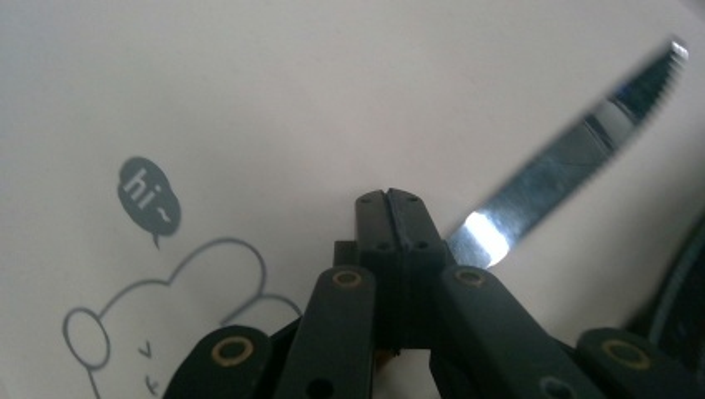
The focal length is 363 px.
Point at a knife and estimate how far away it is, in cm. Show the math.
Position in the image: (572, 140)
Edge pixels: (557, 139), (591, 175)
Span in pixels = sqrt((591 - 557)^2 + (175 - 139)^2) = 50 px
Physical span: about 1.5 cm
Distance = focal length * physical span / span in pixels = 363 * 1.5 / 50 = 10.9 cm
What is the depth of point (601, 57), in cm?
11.3
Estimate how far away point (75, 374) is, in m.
0.121
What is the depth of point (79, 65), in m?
0.138
